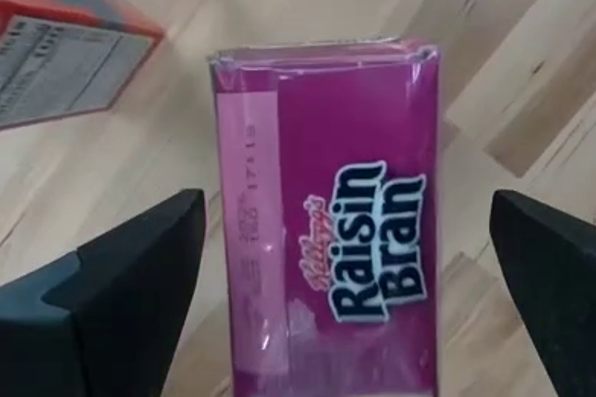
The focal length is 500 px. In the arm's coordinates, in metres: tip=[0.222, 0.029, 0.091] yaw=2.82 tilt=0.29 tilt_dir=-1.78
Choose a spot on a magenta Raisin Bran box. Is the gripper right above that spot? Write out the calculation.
Magenta Raisin Bran box: pixel (330, 208)
Going straight down, the gripper lands at: (355, 214)
Gap right in the image: about -0.006 m
Gap up in the image: about 0.005 m
Image right, in the arm's axes = (cos(yaw), sin(yaw)) = (cos(2.82), sin(2.82)) = (-0.949, 0.316)
Image up, in the arm's axes = (-sin(yaw), cos(yaw)) = (-0.316, -0.949)
Move = gap right * image right + gap up * image up = -0.006 * (-0.949, 0.316) + 0.005 * (-0.316, -0.949) = (0.004, -0.007) m
Goal = tip + move = (0.222, 0.029) + (0.004, -0.007) = (0.226, 0.022) m
Distance to move = sqrt(0.004^2 + (-0.007)^2) = 0.008 m
Lined up (within 0.02 m)? 0.008 < 0.02, so yes
